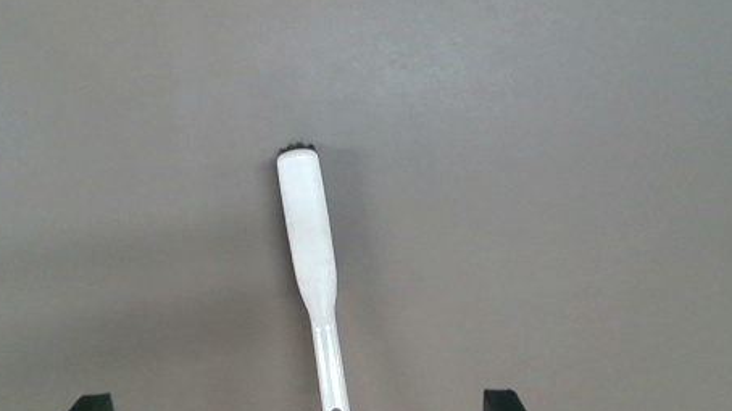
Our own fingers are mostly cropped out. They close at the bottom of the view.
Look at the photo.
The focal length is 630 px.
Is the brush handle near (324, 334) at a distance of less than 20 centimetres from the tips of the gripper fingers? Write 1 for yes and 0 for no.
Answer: 0
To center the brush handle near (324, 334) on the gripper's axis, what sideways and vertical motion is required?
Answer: left by 0.1 centimetres and down by 13.8 centimetres
